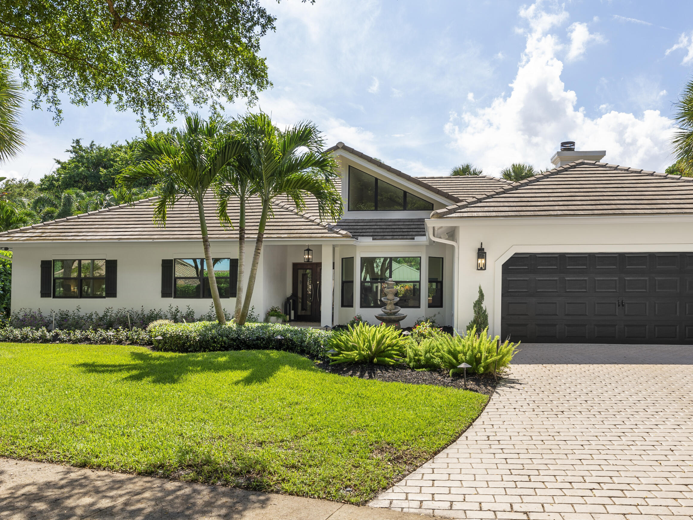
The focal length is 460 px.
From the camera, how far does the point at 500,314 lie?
38.1ft

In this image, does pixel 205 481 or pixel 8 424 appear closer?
pixel 205 481

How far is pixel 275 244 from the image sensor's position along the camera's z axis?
48.9 ft

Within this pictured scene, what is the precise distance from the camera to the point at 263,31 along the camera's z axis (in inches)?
253

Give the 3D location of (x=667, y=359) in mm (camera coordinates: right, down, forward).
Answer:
(6823, 2109, 9531)

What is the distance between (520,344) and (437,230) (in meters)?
3.70

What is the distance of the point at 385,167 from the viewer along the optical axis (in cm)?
1562

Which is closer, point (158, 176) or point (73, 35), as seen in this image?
point (73, 35)

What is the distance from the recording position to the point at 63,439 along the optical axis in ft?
16.9

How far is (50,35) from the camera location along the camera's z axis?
652 centimetres

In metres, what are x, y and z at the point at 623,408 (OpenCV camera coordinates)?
(3.89, 2.08, 6.32)

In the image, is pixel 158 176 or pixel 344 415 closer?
pixel 344 415

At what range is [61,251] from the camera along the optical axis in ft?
51.0

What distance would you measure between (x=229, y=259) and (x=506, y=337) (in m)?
8.60

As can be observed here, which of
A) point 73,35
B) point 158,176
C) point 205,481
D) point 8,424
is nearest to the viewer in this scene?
point 205,481

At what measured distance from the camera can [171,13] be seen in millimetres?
6195

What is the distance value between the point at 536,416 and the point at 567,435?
2.40 feet

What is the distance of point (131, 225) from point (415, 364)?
11.2m

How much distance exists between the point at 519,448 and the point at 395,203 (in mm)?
12048

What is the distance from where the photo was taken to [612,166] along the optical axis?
43.8ft

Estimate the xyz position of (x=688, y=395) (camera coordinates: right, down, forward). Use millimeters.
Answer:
(5235, 2075, 6862)

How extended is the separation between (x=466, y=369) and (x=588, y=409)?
2.27 metres

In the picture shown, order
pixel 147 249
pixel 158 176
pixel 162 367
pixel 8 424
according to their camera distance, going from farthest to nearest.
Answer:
pixel 147 249 → pixel 158 176 → pixel 162 367 → pixel 8 424
